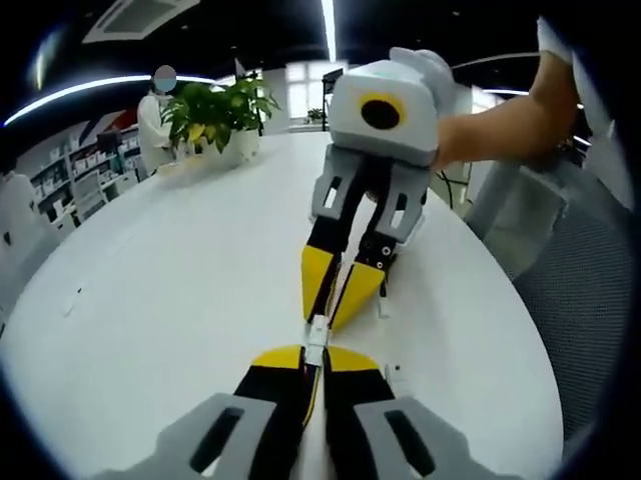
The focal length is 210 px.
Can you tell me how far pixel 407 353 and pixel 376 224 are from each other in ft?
0.309

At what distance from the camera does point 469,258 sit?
205 millimetres

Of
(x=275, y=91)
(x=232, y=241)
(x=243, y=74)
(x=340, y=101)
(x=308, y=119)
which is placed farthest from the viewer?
(x=275, y=91)

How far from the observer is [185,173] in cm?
52.1

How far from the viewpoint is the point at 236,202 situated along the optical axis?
360 mm

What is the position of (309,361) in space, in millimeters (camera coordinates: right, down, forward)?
(-5, 69, 117)

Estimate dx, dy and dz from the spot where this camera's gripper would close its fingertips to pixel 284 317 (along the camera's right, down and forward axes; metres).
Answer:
(-0.023, 0.004, 0.036)

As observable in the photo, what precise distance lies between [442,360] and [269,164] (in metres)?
0.634

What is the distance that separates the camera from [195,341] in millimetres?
137

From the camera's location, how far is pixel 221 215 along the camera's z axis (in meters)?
0.320

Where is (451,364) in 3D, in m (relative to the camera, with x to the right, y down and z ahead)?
(0.096, 0.083, 0.112)

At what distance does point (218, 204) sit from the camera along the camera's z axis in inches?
14.21

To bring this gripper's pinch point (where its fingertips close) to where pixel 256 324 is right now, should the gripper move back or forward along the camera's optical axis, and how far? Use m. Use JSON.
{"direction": "forward", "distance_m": 0.030}

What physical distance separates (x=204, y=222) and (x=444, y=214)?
38.8 centimetres

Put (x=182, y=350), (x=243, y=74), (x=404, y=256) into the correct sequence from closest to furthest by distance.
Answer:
(x=182, y=350), (x=404, y=256), (x=243, y=74)

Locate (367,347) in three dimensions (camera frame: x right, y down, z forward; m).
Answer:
(0.035, 0.070, 0.135)

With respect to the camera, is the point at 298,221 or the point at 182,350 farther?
the point at 298,221

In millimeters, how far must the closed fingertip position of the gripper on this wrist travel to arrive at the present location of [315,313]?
16

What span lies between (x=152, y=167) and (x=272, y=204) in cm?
124.8

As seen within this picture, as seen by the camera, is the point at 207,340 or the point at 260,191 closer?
the point at 207,340

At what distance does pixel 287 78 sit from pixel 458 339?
632.2cm

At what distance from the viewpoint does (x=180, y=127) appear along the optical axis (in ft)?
1.506

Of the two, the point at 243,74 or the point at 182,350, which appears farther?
the point at 243,74

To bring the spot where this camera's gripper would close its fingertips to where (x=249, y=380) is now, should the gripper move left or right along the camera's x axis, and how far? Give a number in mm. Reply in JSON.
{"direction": "left", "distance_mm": 23}

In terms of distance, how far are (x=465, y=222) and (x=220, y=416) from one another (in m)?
0.374

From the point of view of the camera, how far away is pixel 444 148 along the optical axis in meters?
0.167

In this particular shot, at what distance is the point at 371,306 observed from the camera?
0.165 metres
